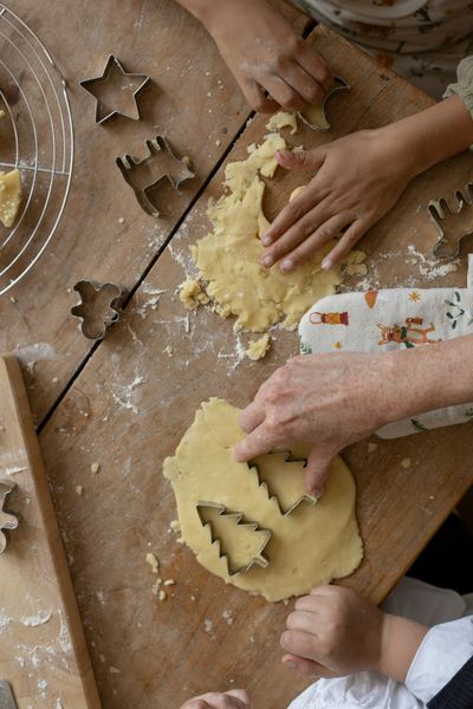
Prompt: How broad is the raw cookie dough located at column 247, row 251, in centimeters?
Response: 14.3

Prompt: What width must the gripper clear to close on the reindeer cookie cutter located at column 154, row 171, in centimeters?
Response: 4.9

